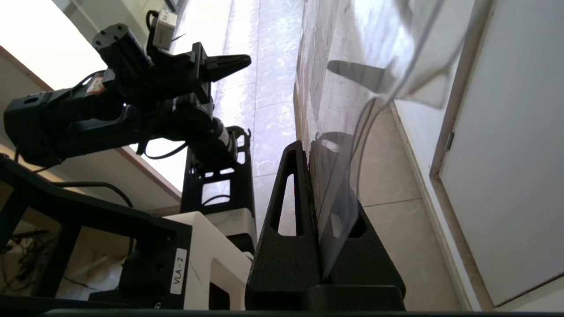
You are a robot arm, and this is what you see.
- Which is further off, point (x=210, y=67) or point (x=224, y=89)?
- Point (x=224, y=89).
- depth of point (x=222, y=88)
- 224.8 centimetres.
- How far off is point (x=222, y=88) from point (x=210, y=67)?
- 186.7 centimetres.
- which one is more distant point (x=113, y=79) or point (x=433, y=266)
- Point (x=433, y=266).
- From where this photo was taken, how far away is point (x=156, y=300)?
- 24.9 centimetres.
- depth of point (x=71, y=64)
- 100.6 centimetres.
